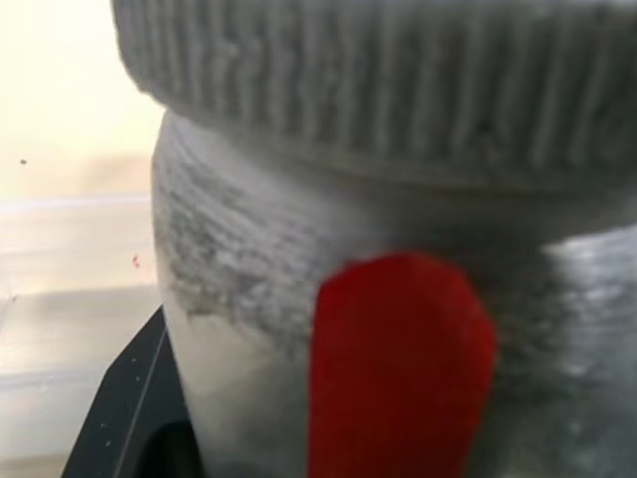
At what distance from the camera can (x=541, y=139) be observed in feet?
0.15

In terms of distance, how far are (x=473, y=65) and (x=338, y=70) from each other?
0.01 m

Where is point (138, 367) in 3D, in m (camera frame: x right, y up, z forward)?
(-0.021, -0.015, 0.069)

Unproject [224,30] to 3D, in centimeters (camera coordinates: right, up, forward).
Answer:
(-0.8, 1.8, 4.9)

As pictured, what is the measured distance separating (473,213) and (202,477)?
4.1cm

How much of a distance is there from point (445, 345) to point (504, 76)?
0.081 ft

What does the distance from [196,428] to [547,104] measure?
47 millimetres

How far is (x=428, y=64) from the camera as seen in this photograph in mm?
46

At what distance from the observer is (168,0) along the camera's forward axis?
0.05m

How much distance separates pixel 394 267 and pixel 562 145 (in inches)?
0.70

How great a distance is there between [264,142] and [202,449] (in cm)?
3.3

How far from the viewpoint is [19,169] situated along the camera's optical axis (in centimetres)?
32.9

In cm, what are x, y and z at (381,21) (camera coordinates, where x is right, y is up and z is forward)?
(0.5, 1.7, 4.4)

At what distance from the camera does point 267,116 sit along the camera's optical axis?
2.03 inches

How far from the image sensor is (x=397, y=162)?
50 millimetres

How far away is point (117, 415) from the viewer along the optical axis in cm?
6.4

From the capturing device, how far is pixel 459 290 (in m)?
0.05

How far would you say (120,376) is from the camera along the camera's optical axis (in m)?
0.07
